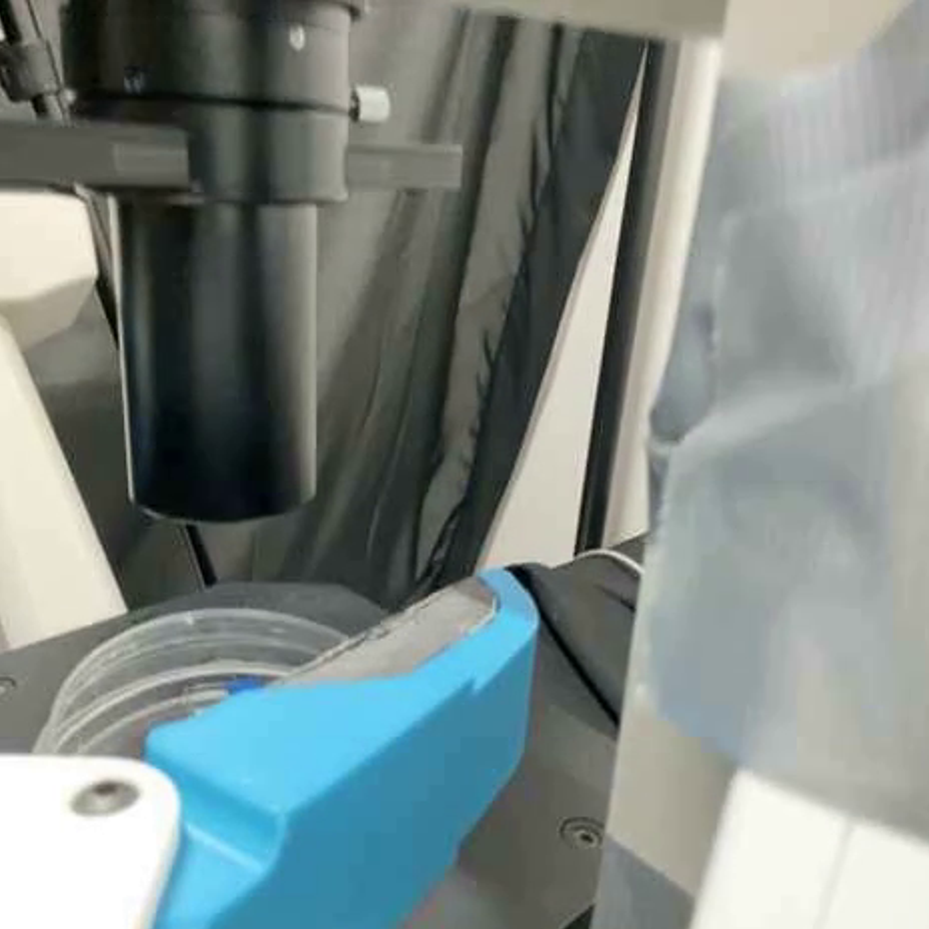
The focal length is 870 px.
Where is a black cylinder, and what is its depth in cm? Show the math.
Location: (217, 275)
Opposite edges: (215, 519), (218, 205)
Apparent span = sqrt((218 - 215)^2 + (519 - 205)^2) = 314 px
Actual span ≈ 7.0 cm
Depth = focal length * actual span / apparent span = 870 * 7.0 / 314 = 19.4 cm
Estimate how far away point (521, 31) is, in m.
1.005
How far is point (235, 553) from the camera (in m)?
1.097
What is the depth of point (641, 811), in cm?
11.7
